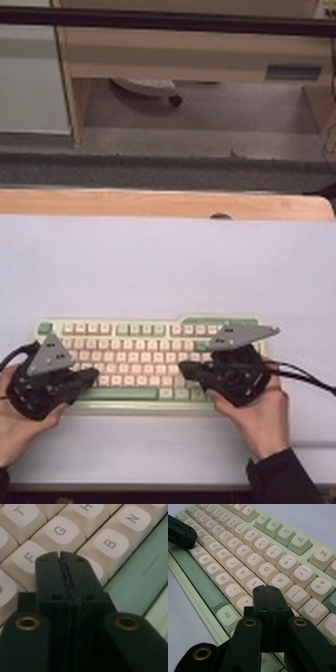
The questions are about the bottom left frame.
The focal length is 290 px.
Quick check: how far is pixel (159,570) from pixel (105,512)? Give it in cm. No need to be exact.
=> Around 4 cm.
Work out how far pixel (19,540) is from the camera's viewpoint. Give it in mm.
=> Somewhere near 121 mm.
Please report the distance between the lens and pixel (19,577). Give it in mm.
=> Roughly 110 mm from the viewpoint.
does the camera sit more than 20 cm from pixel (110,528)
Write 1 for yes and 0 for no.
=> 0
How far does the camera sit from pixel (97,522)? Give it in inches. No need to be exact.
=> Close to 5 in.
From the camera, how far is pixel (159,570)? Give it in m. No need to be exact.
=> That's 0.13 m.
